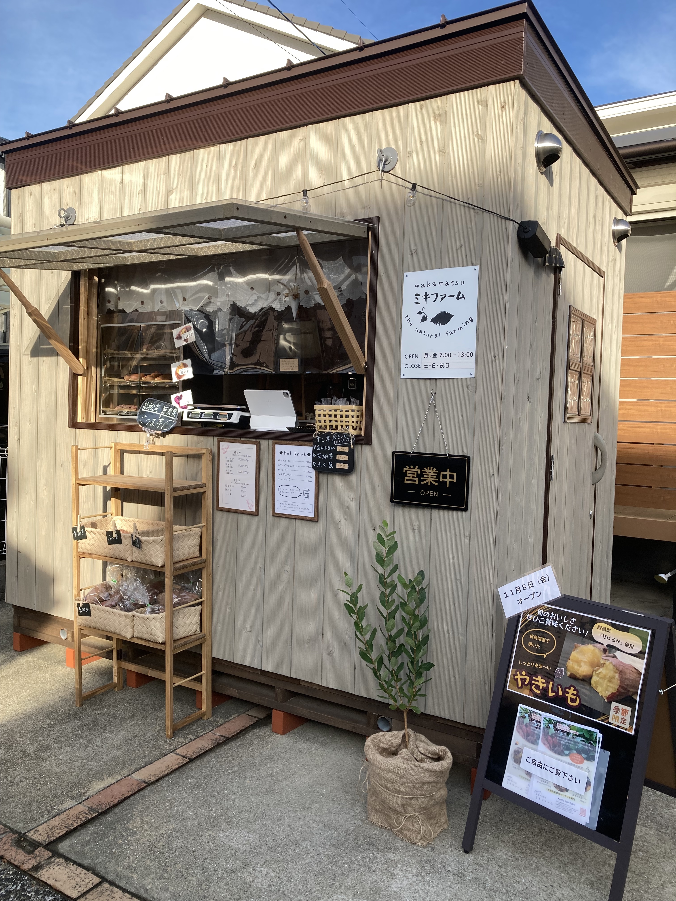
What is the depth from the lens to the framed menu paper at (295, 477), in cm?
302.7
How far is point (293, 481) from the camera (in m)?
3.020
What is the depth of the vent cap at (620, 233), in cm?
390.1
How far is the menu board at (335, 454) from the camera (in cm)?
291.1
